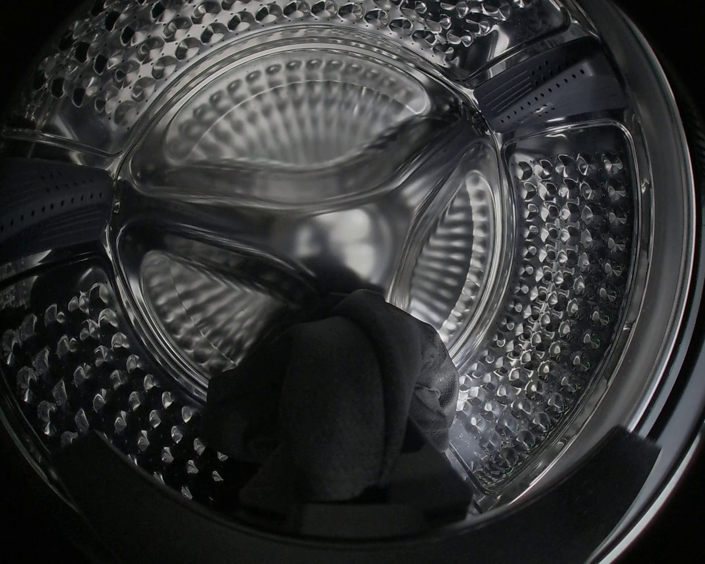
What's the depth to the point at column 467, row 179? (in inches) I'd say 7.6 in.
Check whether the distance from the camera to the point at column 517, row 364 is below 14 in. yes
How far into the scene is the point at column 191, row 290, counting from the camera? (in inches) About 5.9 in.
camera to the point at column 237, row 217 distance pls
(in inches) I'd estimate 5.3 in.
